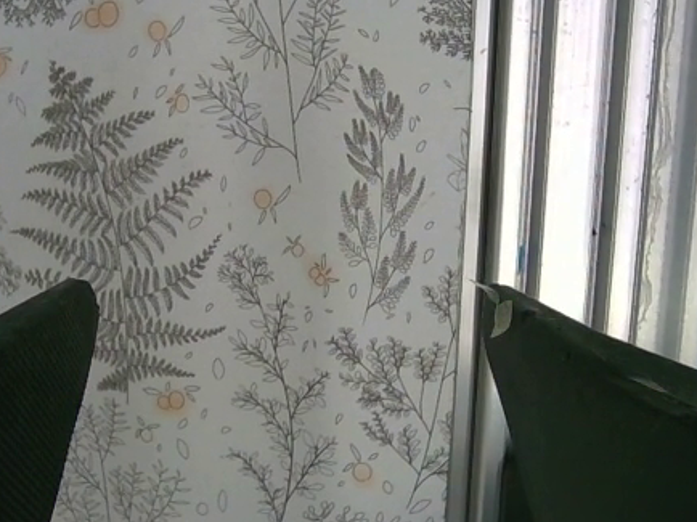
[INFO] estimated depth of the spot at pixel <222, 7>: 26.6 centimeters
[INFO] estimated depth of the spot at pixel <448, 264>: 28.5 centimeters
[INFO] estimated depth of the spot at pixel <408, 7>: 26.5 centimeters
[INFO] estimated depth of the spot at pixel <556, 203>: 28.0 centimeters
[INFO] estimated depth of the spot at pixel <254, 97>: 27.3 centimeters
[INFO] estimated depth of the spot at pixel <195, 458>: 30.6 centimeters
